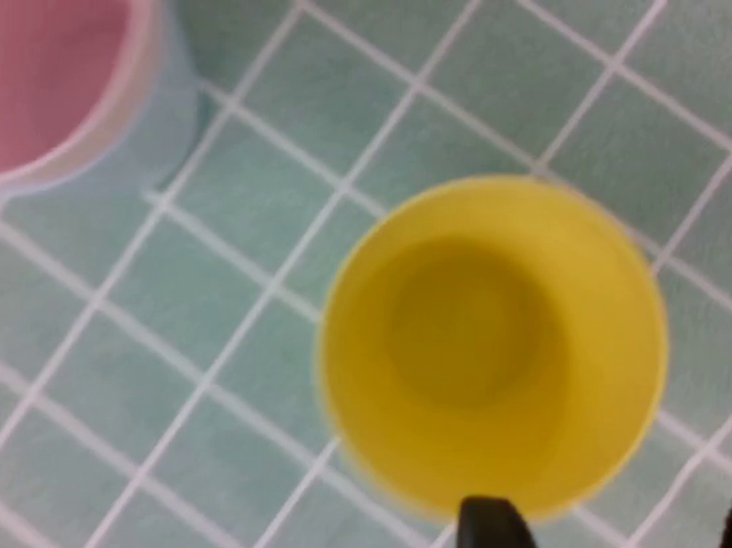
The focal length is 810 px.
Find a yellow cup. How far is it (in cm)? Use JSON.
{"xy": [491, 341], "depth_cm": 27.6}
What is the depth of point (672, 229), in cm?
27.6
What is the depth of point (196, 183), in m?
0.288
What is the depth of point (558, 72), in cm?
27.8
